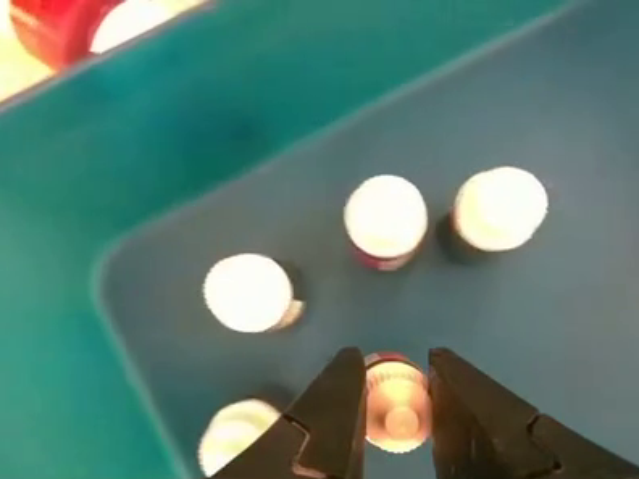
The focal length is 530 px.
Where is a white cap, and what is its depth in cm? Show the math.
Pixel: (499, 210)
Edges: (454, 208), (546, 208)
Size in the image = 546 - 454 = 92 px
Physical size ≈ 2.0 cm
Depth = focal length · physical size / size in the image = 530 · 2.0 / 92 = 11.5 cm
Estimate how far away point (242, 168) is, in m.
0.15
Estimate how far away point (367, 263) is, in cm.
14.7
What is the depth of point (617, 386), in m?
0.15
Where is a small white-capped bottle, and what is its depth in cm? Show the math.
Pixel: (252, 300)
Edges: (253, 254), (253, 331)
Size in the image = 331 - 254 = 77 px
Physical size ≈ 1.7 cm
Depth = focal length · physical size / size in the image = 530 · 1.7 / 77 = 11.7 cm
